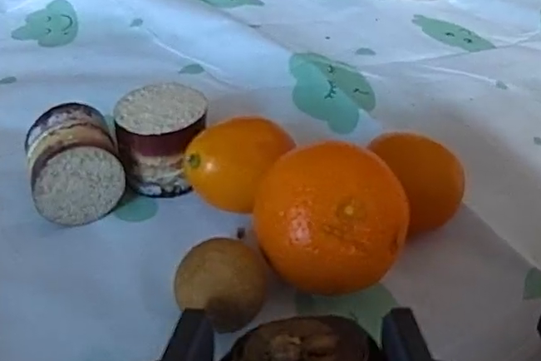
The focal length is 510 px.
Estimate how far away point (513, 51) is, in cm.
33.9
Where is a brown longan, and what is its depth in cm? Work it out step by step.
Position in the image: (222, 285)
Edges: (184, 257), (264, 304)
Span in the image = √((264 − 184)² + (304 − 257)²) = 93 px
Real span ≈ 2.5 cm
Distance from the camera = focal length × real span / span in the image = 510 × 2.5 / 93 = 13.7 cm
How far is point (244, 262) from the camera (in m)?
0.14
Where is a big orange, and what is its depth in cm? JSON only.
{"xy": [332, 217], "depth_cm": 13.8}
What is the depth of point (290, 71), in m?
0.25
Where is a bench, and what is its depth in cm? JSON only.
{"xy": [478, 59], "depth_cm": 31.9}
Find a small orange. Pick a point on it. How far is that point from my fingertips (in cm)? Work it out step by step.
Where the fingertips would meet: at (295, 327), depth ≈ 13.1 cm
Small orange: at (233, 163), depth ≈ 16.0 cm
Ahead = object depth − fingertip depth = 16.0 − 13.1 = 2.9 cm
Right of the fingertips ≈ -2.0 cm
Down from the fingertips ≈ -4.5 cm
Distance = √(ahead² + right² + down²) = √(2.9² + (-2.0)² + (-4.5)²) = 5.7 cm
